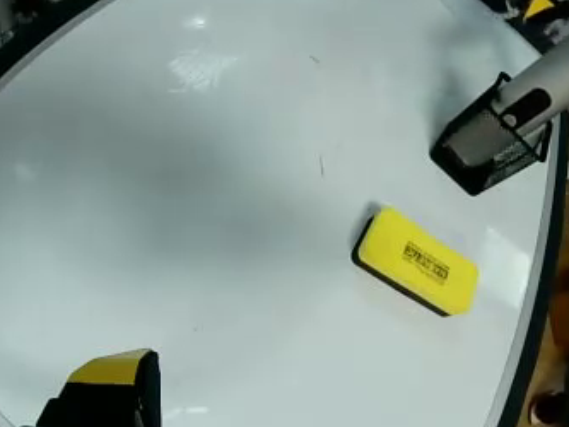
* **distance the eraser at column 416, row 262 to pixel column 168, row 142:** 225 millimeters
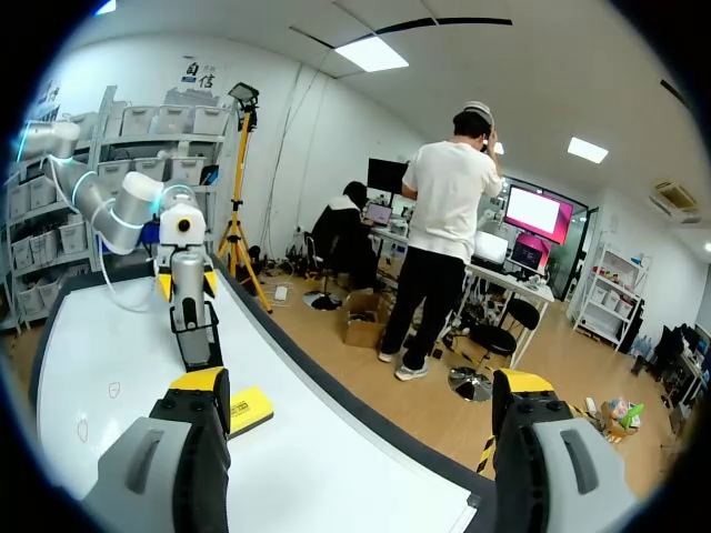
* **distance pixel column 538, row 203 to the eraser at column 250, row 410:** 2180 millimeters
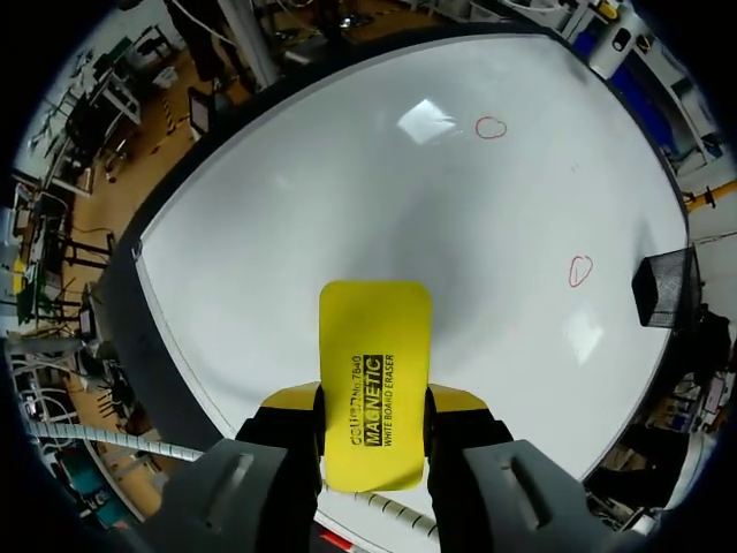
* **distance the eraser at column 375, row 334 to pixel column 251, row 166:** 187 millimeters
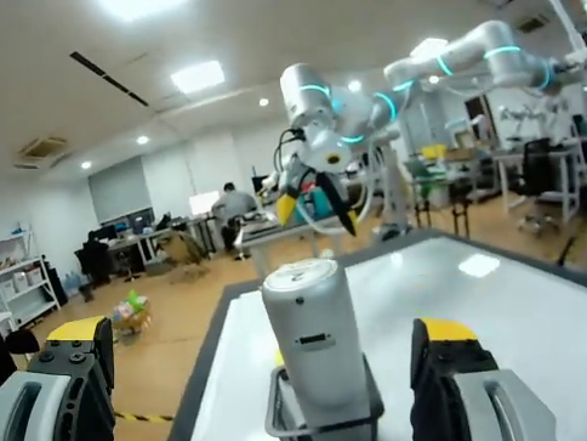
* **distance pixel column 438, row 218 to pixel column 209, row 151:** 4118 millimeters
